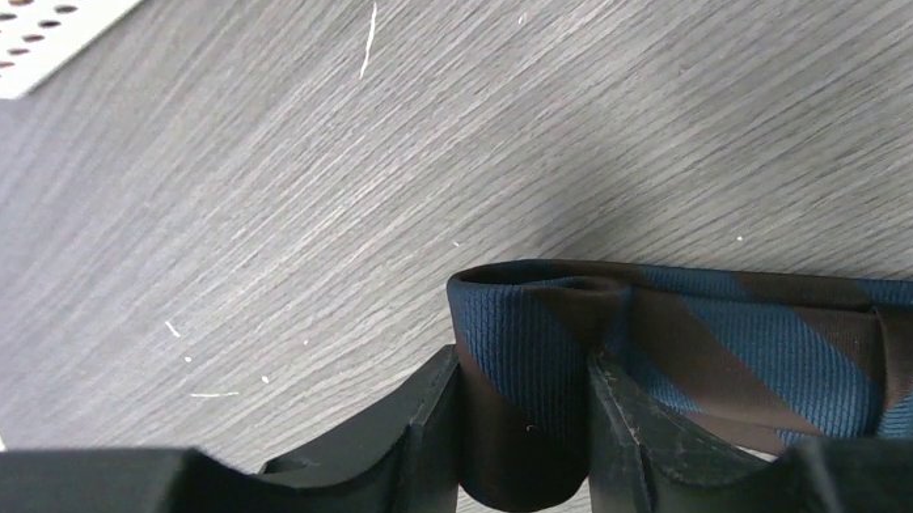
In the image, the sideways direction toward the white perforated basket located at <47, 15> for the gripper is left.
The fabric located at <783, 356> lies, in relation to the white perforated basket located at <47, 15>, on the right side of it in the image.
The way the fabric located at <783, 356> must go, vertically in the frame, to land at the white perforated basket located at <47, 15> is up.
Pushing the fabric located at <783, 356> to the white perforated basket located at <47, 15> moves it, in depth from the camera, farther
